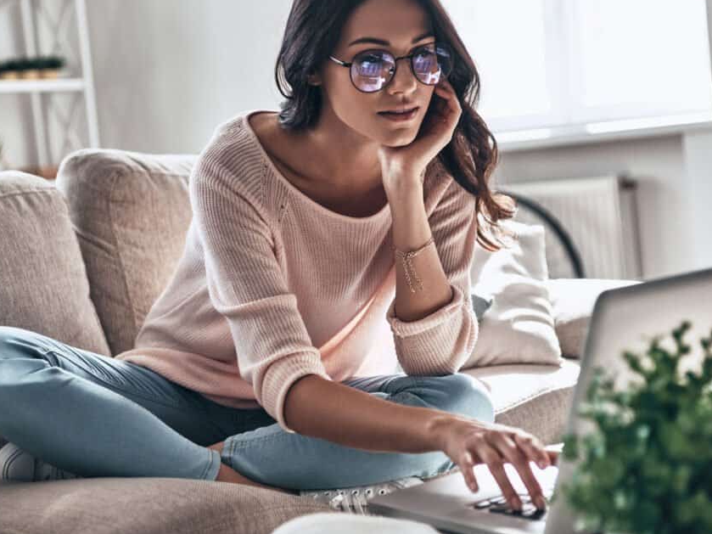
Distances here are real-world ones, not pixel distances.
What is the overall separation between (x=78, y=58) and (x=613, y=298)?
4703 mm

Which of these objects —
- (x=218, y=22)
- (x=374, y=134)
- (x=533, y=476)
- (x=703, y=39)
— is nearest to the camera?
(x=533, y=476)

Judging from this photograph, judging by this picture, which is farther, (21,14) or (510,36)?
(21,14)

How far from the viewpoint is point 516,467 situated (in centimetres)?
108

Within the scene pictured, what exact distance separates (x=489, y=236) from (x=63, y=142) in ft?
12.0

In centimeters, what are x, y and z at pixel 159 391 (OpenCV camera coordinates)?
(-30, 19, 176)

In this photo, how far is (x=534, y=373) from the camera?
225 centimetres

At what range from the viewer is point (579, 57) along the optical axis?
13.6 feet

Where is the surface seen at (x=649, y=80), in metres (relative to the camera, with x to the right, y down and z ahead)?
(1.03, -0.65, 4.00)

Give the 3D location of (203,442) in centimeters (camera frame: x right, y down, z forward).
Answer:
(-24, 27, 180)

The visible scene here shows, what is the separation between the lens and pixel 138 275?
6.75 ft

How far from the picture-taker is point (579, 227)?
396cm

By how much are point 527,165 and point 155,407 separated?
8.81ft

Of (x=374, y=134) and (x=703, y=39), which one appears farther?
(x=703, y=39)

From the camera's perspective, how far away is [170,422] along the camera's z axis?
176 centimetres

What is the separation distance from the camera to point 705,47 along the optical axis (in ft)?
12.7

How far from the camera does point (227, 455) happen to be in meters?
1.57

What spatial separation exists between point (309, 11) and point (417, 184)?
30cm

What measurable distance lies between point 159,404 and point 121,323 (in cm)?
34

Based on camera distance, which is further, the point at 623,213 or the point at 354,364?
the point at 623,213

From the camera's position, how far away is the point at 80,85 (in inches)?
196

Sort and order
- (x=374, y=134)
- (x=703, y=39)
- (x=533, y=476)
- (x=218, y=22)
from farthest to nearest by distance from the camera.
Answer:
1. (x=218, y=22)
2. (x=703, y=39)
3. (x=374, y=134)
4. (x=533, y=476)

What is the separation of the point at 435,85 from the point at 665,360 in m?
1.09
